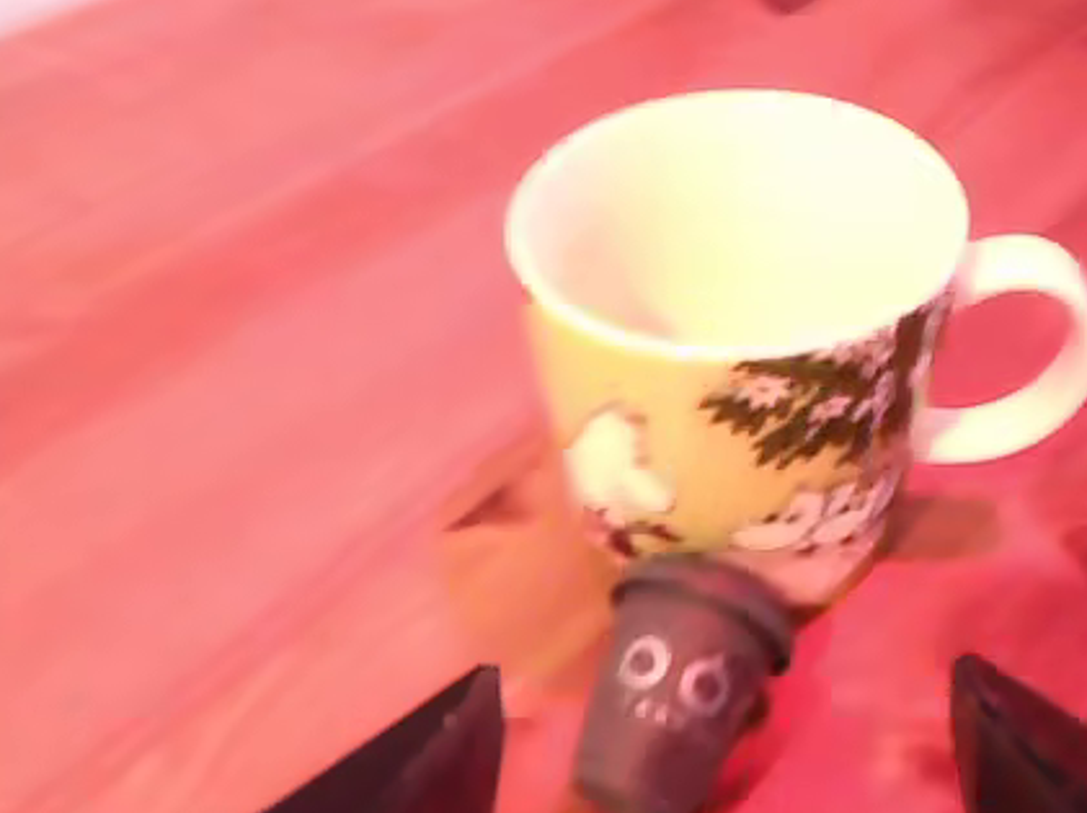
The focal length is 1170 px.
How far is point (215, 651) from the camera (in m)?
0.249
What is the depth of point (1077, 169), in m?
0.361
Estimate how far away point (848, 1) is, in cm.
45.3
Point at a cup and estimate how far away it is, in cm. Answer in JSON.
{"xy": [744, 261], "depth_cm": 25.9}
